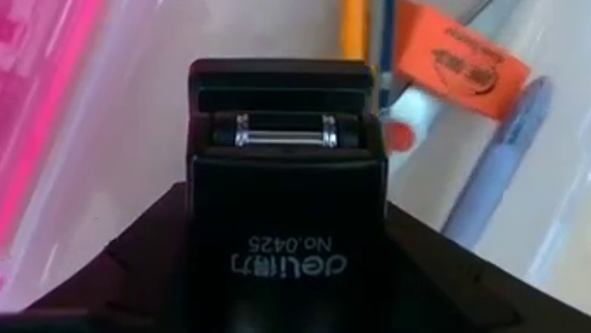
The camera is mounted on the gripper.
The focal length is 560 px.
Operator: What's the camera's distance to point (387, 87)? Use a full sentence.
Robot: Relative to the camera, point (387, 87) sits at a depth of 0.174 m.
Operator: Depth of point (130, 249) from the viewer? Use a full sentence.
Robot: Point (130, 249) lies at roughly 0.076 m from the camera.
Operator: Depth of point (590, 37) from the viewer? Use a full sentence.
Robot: The camera's distance to point (590, 37) comes out to 0.198 m.
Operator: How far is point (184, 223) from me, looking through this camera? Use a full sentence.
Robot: In this image, the depth of point (184, 223) is roughly 0.087 m.
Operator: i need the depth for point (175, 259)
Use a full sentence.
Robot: Point (175, 259) is at a depth of 0.073 m.
